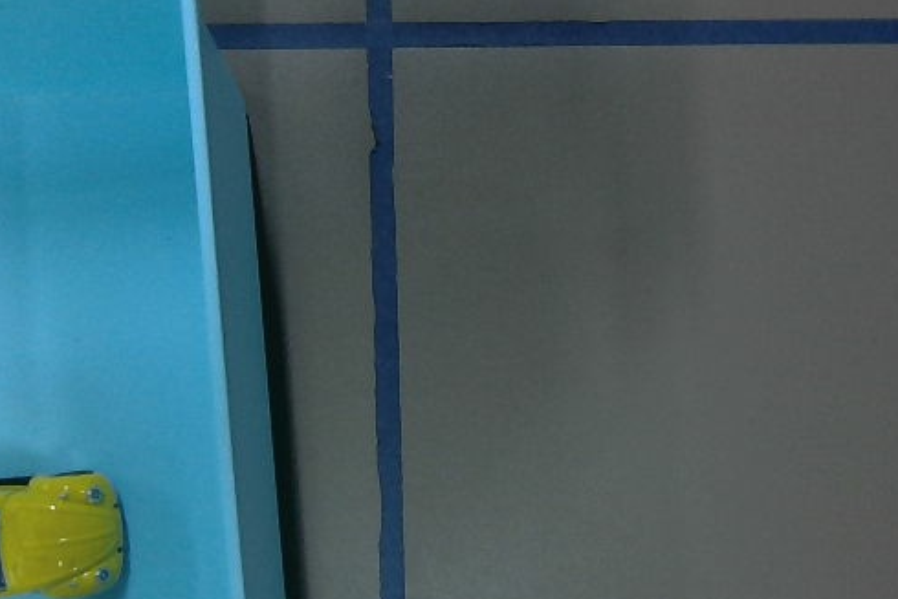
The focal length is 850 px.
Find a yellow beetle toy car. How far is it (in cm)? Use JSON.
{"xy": [13, 543], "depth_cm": 31.8}
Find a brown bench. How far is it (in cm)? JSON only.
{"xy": [719, 436], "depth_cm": 35.7}
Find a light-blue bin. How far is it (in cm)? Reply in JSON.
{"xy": [209, 290], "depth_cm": 25.0}
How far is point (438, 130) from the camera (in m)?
0.348
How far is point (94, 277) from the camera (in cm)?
34.1
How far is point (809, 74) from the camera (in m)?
0.354
